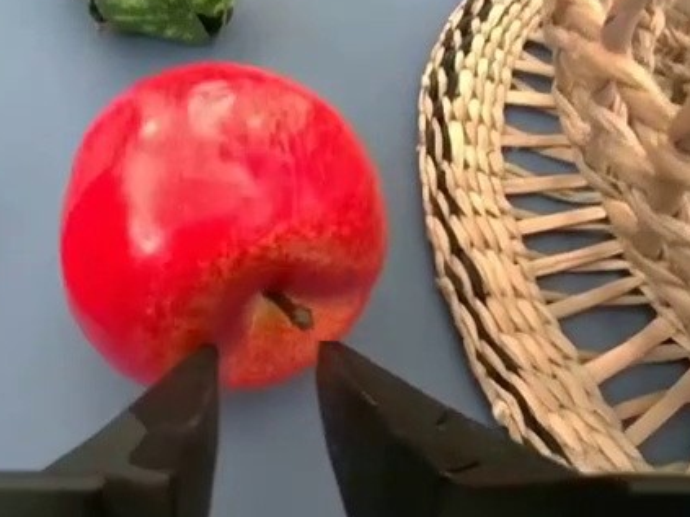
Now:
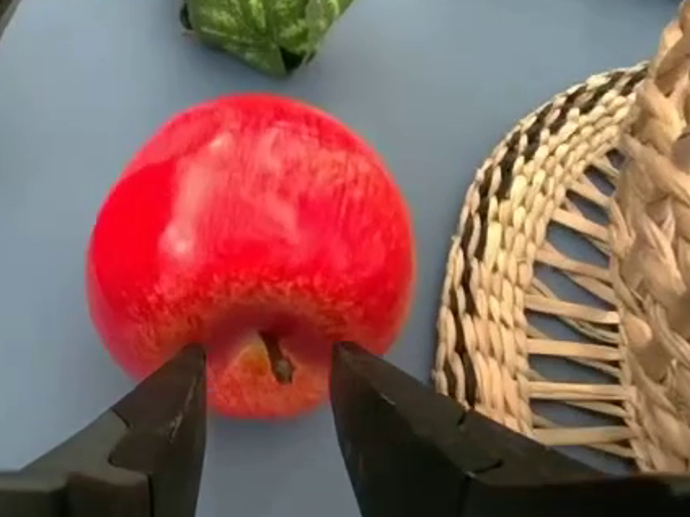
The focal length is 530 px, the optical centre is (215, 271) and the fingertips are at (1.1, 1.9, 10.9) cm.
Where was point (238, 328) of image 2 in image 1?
[242, 300]
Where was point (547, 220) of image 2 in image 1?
[502, 105]
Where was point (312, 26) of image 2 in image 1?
out of view
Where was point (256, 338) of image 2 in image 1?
[263, 300]
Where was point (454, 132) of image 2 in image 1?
[383, 50]
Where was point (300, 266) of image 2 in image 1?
[274, 216]
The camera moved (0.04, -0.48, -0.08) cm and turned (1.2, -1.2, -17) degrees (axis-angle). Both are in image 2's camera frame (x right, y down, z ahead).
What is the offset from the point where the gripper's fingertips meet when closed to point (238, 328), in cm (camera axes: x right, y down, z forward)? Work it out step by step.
Same point in image 1: (242, 300)
Lens distortion: small
Without the rotation = (242, 300) rotated by (-1.2, 1.2, 17) degrees = (242, 319)
Disparity in y = 319 − 328 = -9 px, too small to triangulate
Depth ≈ 11.2 cm
Right of the camera = (x − centre x) × depth / focal length = (238 − 215) × 11.2 / 530 = 0.5 cm
Down from the camera = (y − centre y) × depth / focal length = (328 − 271) × 11.2 / 530 = 1.2 cm
From the fingertips = (right, down, depth) − fingertips = (0.5, 1.2, 11.2) − (1.1, 1.9, 10.9) = (-0.6, -0.7, 0.3) cm
Between the fingers? yes
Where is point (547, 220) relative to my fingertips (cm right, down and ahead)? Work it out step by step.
Same point in image 1: (502, 105)
Lens distortion: small, but the shift is too small to rely on once the turn is undone
Depth ≈ 19.4 cm
Right of the camera ≈ 12.3 cm
Down from the camera ≈ -1.9 cm
From the fingertips = (right, down, depth) − fingertips = (12.3, -1.9, 19.4) − (1.1, 1.9, 10.9) = (11.2, -3.8, 8.5) cm
Between the fingers? no
